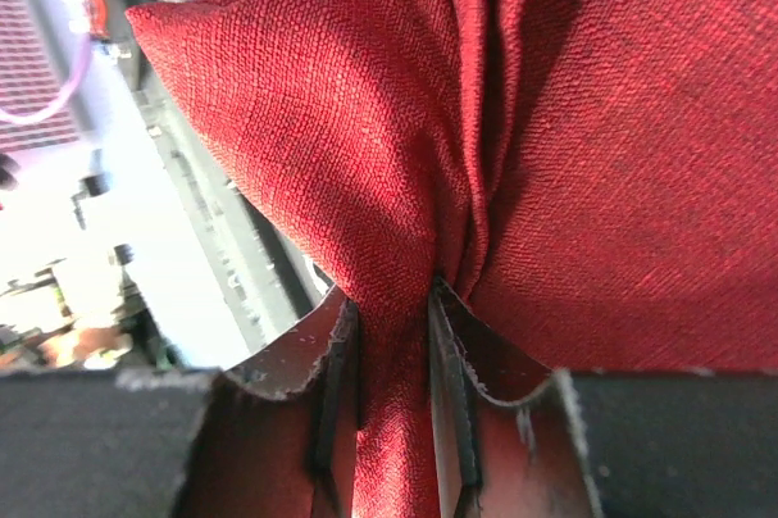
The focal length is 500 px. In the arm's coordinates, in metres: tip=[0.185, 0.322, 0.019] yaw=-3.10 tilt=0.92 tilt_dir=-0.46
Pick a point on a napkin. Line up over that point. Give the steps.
Napkin: at (397, 378)
Going straight down, the gripper lands at: (405, 276)
Gap right in the image ≈ 0.025 m
Gap up in the image ≈ -0.006 m
Image right, in the arm's axes = (cos(yaw), sin(yaw)) = (cos(-3.10), sin(-3.10)) = (-0.999, -0.042)
Image up, in the arm's axes = (-sin(yaw), cos(yaw)) = (0.042, -0.999)
Move = gap right × image right + gap up × image up = 0.025 × (-0.999, -0.042) + (-0.006) × (0.042, -0.999) = (-0.025, 0.005) m
New position = tip + move = (0.185, 0.322) + (-0.025, 0.005) = (0.160, 0.327) m
Distance to move = √((-0.025)² + 0.005²) = 0.025 m
Lined up before the move (within 0.02 m)? 0.025 ≥ 0.02, so no
